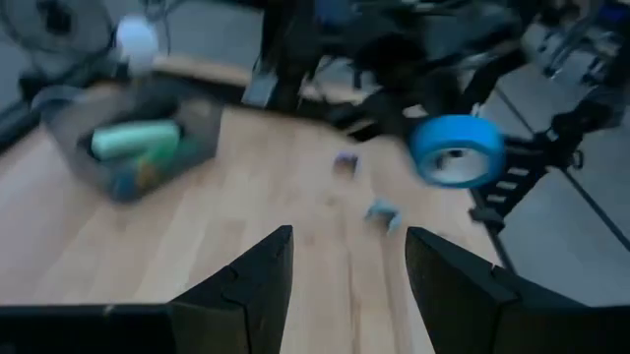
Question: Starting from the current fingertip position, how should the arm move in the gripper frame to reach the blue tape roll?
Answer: 90 mm right, 4 mm up, 130 mm forward

